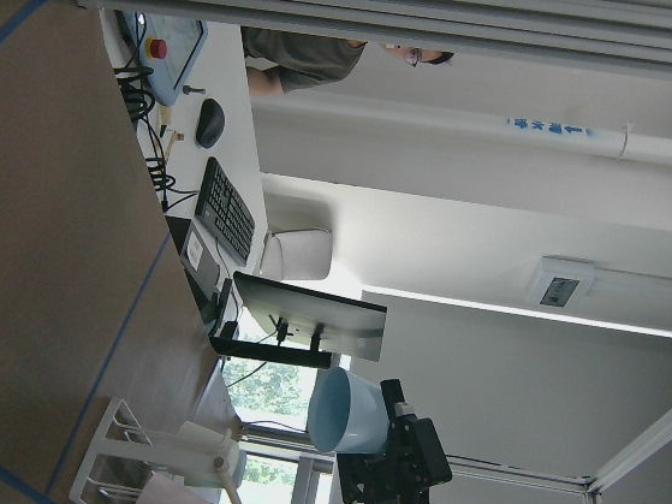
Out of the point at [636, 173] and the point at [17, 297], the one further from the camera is the point at [636, 173].
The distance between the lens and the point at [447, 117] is 2.5 m.
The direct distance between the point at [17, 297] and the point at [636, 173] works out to 2.6 m.
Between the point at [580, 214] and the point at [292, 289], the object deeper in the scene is the point at [580, 214].
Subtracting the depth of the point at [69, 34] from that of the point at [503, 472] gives 0.8 m.
